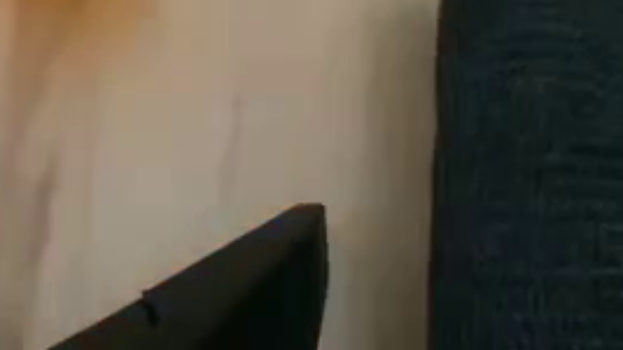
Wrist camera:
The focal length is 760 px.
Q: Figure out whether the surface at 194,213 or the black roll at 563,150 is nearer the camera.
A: It's the black roll at 563,150.
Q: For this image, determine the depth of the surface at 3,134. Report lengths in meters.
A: Somewhere near 0.105 meters.
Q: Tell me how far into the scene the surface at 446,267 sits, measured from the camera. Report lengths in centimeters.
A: The surface at 446,267 sits about 9.1 centimeters away.
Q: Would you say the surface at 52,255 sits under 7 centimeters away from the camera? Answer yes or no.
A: no
